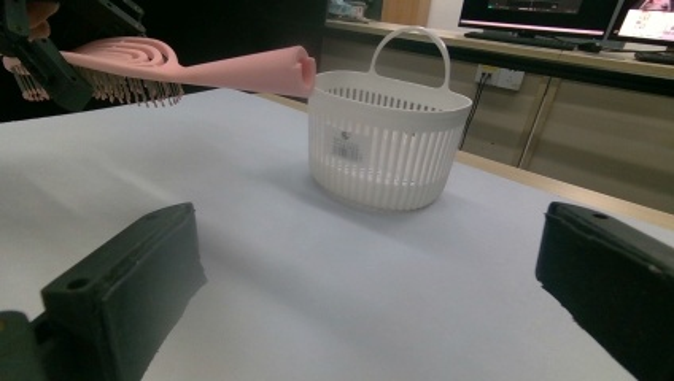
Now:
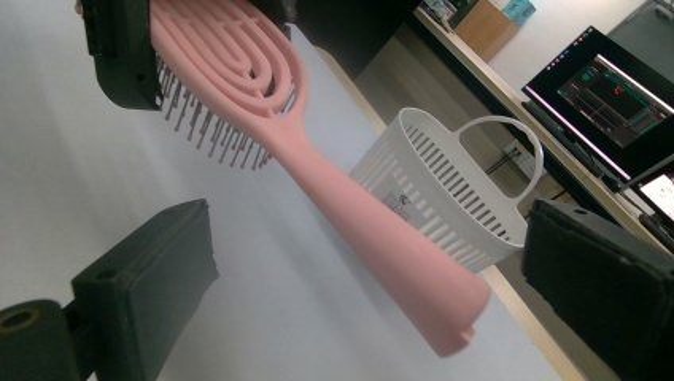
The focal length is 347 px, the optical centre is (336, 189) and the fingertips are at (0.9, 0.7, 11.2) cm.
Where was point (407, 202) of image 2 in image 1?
[348, 135]
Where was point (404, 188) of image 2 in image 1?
[339, 126]
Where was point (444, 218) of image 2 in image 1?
[381, 126]
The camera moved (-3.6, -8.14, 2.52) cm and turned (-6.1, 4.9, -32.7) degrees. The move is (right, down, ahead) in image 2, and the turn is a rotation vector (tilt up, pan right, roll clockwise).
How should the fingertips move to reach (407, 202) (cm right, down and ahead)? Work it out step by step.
In image 1: (348, 135)
Lens distortion: small
With the camera's turn undone = (348, 135) rotated by (6.1, -4.9, 32.7) degrees = (358, 106)
Shift in y = 106 - 202 = -96 px
Pixels from centre = 106 - 189 = -83 px
Depth = (focal length * move down - pixels from centre * move ahead) / shift = (347 * (-8.14) - (-83) * 2.52) / (-96) = (-2824.58 - (-209.16)) / (-96) = -2615.42 / (-96) = 27.2 cm
Right of the camera = (x - centre x) * depth / focal length = (407 - 336) * 27.2 / 347 = 5.6 cm
Down from the camera = (y - centre y) * depth / focal length = (202 - 189) * 27.2 / 347 = 1.0 cm
Offset = (right, down, depth) - fingertips = (5.6, 1.0, 27.2) - (0.9, 0.7, 11.2) = (4.7, 0.3, 16.0) cm
Between the fingers? no
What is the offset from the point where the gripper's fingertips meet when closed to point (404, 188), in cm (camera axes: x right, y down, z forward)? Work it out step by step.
In image 1: (339, 126)
Lens distortion: small
With the camera's turn undone = (339, 126) rotated by (6.1, -4.9, 32.7) degrees = (355, 93)
Shift in y = 93 - 188 = -95 px
Pixels from centre = 93 - 189 = -96 px
Depth = (focal length * move down - pixels from centre * move ahead) / shift = (347 * (-8.14) - (-96) * 2.52) / (-95) = (-2824.58 - (-241.92)) / (-95) = -2582.66 / (-95) = 27.2 cm
Right of the camera = (x - centre x) * depth / focal length = (404 - 336) * 27.2 / 347 = 5.3 cm
Down from the camera = (y - centre y) * depth / focal length = (188 - 189) * 27.2 / 347 = -0.1 cm
Offset = (right, down, depth) - fingertips = (5.3, -0.1, 27.2) - (0.9, 0.7, 11.2) = (4.4, -0.8, 16.0) cm
Between the fingers? no
